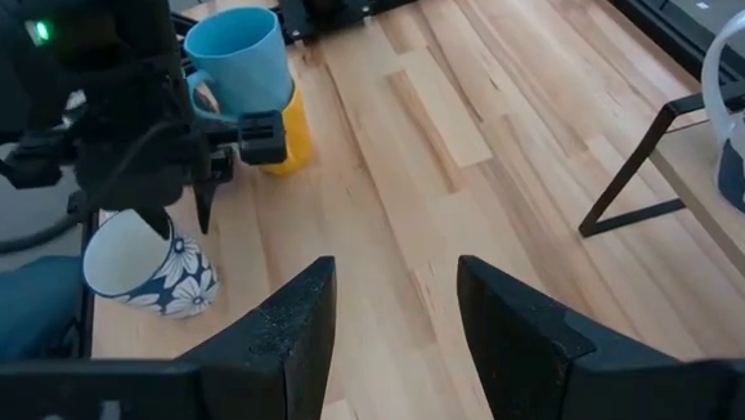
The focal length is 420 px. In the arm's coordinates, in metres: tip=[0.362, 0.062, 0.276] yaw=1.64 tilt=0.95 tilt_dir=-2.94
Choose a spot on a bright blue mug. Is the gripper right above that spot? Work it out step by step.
Bright blue mug: pixel (239, 61)
Going straight down, the gripper lands at: (435, 406)
Offset right in the image: about -0.139 m
Offset up in the image: about 0.255 m
Image right, in the arm's axes = (cos(yaw), sin(yaw)) = (cos(1.64), sin(1.64)) = (-0.069, 0.998)
Image up, in the arm's axes = (-sin(yaw), cos(yaw)) = (-0.998, -0.069)
Move = offset right * image right + offset up * image up = -0.139 * (-0.069, 0.998) + 0.255 * (-0.998, -0.069) = (-0.245, -0.156) m
New position = tip + move = (0.362, 0.062) + (-0.245, -0.156) = (0.117, -0.094) m
Length of the move = sqrt((-0.245)^2 + (-0.156)^2) = 0.290 m
Lined up (within 0.02 m)? 0.290 >= 0.02, so no
